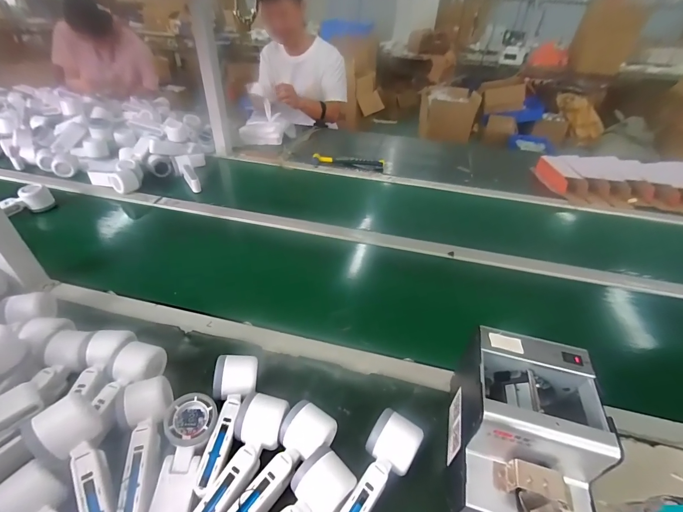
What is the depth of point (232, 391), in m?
0.399
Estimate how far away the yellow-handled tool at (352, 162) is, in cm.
113.6
